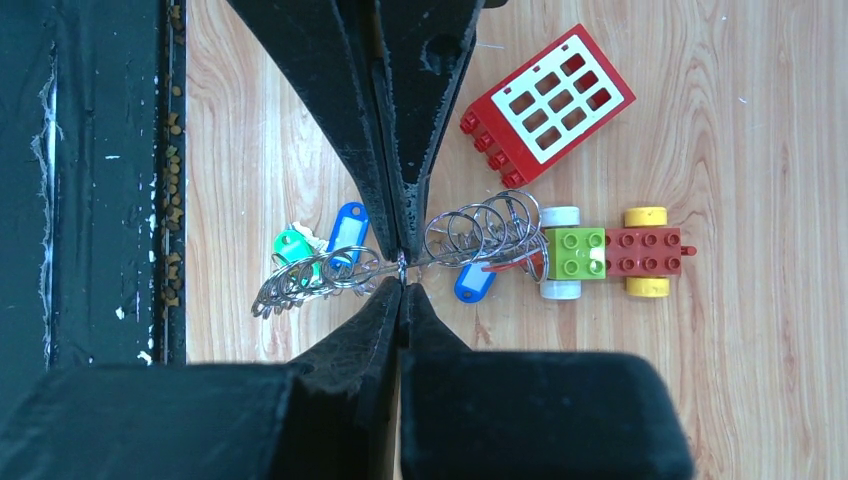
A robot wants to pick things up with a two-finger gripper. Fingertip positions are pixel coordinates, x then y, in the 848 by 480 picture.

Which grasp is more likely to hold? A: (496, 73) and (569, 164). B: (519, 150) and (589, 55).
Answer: A

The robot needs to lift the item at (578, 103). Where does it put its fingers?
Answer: [[498, 69], [571, 165]]

